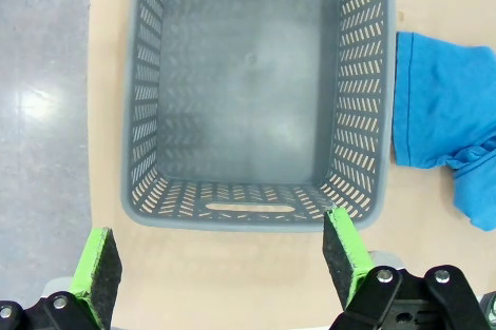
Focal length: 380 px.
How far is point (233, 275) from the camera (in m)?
0.44
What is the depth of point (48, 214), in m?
1.30
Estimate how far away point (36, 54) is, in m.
1.26
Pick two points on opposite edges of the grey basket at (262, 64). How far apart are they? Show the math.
Real span ~ 22.0 cm
Opposite edges: (129, 47), (394, 61)
Span in the image = sqrt((394 - 129)**2 + (61 - 47)**2) = 265 px
